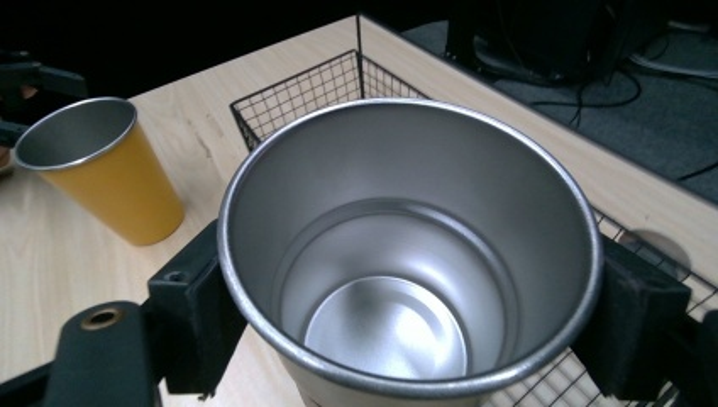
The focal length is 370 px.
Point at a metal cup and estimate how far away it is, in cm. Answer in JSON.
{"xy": [398, 280], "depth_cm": 12.1}
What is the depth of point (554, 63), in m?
1.56
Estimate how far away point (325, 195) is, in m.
0.10
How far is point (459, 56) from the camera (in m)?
1.56
